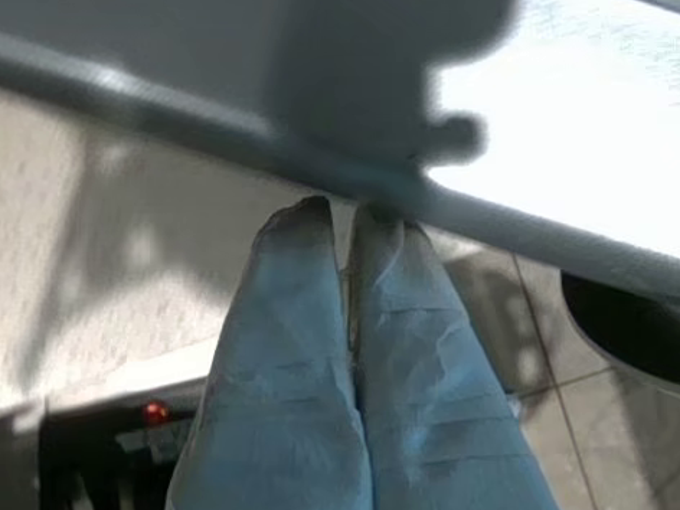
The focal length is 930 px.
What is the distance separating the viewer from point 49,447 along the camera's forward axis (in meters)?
0.937

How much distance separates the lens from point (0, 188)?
0.370m

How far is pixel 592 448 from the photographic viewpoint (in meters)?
1.247

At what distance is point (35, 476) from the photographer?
93.9cm

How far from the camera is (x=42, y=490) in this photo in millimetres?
940
